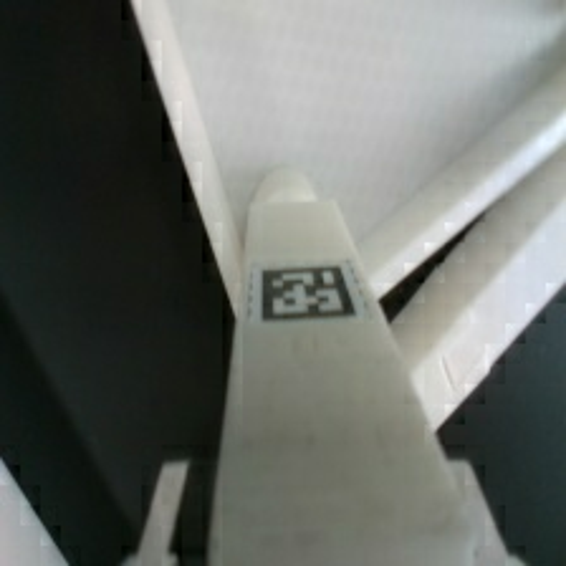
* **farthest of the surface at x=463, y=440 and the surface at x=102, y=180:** the surface at x=463, y=440
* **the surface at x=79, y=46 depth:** 16 centimetres
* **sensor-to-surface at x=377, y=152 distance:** 18 centimetres
